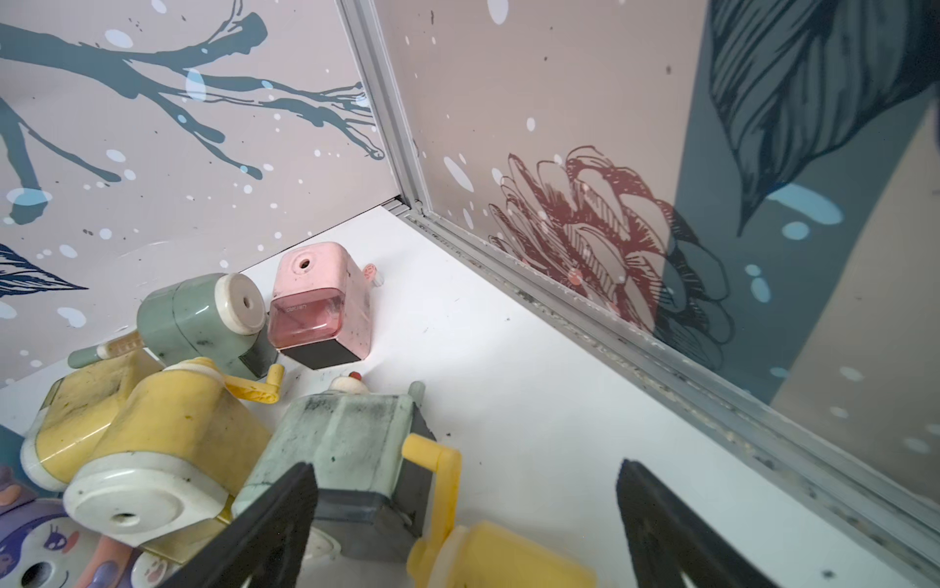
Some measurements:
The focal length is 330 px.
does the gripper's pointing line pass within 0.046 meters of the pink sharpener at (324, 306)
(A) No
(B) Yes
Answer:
(A) No
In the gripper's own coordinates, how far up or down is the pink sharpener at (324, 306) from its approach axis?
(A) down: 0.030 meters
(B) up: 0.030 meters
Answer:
(A) down: 0.030 meters
